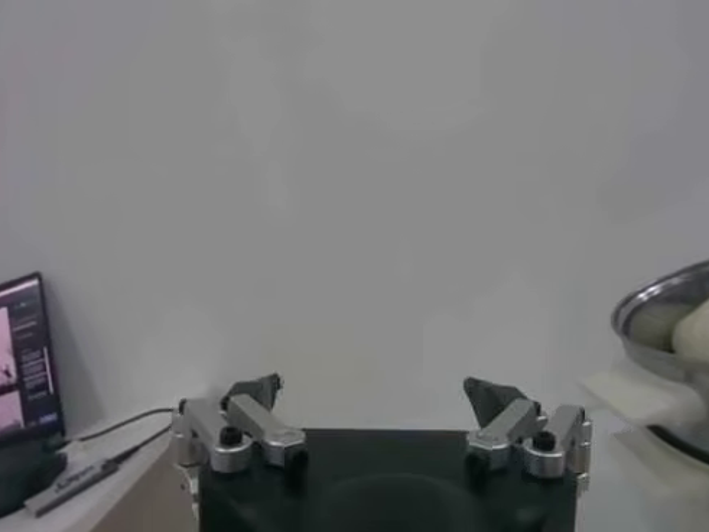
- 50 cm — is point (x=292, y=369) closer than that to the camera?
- no
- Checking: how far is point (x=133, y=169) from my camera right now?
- Approximately 70.1 cm.
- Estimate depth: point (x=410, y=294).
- The camera is 68.3 cm from point (x=410, y=294).
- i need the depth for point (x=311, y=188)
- Point (x=311, y=188) sits about 68.2 cm away.
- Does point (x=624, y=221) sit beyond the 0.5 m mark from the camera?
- yes
